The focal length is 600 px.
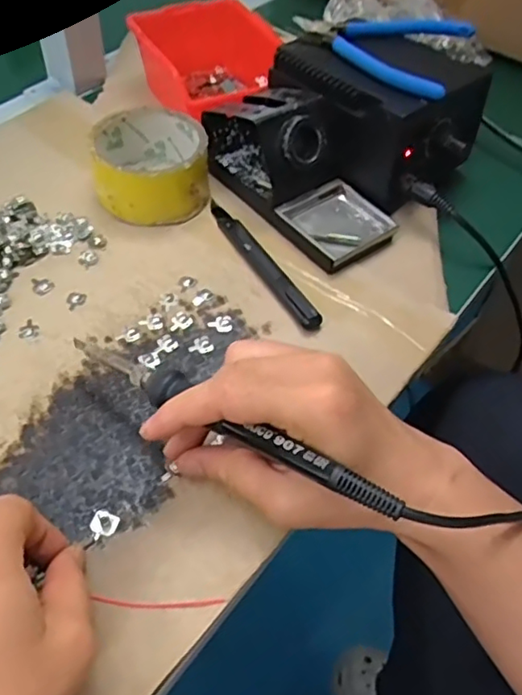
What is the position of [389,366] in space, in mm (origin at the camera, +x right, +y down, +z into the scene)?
(85, 13, 398)

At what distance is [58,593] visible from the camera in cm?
26.3

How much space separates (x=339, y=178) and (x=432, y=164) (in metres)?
0.072

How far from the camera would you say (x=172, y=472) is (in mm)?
339

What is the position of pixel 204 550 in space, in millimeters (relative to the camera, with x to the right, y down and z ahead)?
(-30, 107, 315)

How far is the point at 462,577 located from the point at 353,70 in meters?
0.371

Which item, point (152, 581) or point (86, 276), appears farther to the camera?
point (86, 276)

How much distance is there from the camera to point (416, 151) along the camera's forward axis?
0.456m

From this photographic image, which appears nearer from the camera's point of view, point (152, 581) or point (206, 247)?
point (152, 581)

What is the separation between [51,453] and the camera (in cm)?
34.3

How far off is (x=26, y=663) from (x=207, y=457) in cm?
12.9

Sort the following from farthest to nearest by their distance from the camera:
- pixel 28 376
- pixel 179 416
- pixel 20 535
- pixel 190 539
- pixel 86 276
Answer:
pixel 86 276
pixel 28 376
pixel 190 539
pixel 179 416
pixel 20 535

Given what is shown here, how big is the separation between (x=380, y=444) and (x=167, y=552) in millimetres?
126

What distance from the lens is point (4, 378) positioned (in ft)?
1.218

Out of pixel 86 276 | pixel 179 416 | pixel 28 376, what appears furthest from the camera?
pixel 86 276

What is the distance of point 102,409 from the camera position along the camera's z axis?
14.32 inches

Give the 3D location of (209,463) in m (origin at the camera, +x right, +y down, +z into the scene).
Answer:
(-0.028, 0.061, 0.319)

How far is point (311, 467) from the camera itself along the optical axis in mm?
270

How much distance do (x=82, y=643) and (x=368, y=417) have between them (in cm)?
15.7

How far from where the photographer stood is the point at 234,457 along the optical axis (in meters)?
0.312

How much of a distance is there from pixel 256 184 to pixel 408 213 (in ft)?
0.413

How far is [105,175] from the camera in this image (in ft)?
1.455

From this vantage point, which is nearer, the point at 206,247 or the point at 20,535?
the point at 20,535
